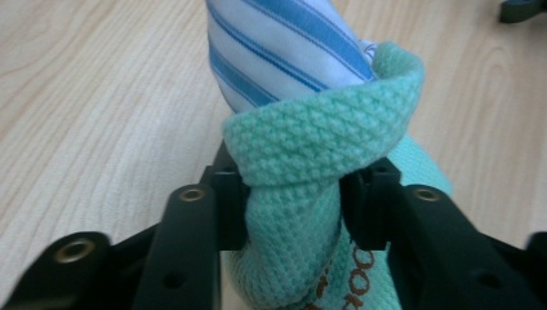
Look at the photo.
Input: depth from camera for point (32, 78)
Output: 5.3 inches
Input: What's the distance to point (356, 97) from the camera position?
Output: 2.6 inches
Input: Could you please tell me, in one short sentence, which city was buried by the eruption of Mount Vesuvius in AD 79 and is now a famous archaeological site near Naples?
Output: Pompeii was buried by the eruption of Mount Vesuvius in AD 79.
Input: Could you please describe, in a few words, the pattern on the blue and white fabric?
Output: Blue stripes on white
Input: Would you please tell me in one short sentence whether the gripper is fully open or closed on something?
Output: The gripper is closed on the fabric.
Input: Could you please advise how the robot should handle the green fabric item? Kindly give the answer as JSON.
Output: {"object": "green fabric item", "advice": "Hold it with a gentle but steady grip, lift it slowly, and avoid snagging or stretching the material."}
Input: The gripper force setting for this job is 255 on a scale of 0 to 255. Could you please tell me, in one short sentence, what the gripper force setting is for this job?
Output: The gripper force setting is 255.
Input: Could you estimate how far point (465, 16) is from the camera?
Output: 7.0 inches
Input: Need to know if point (196, 178) is further from the camera than the green cloth at (303, 194). (yes/no)
Output: yes
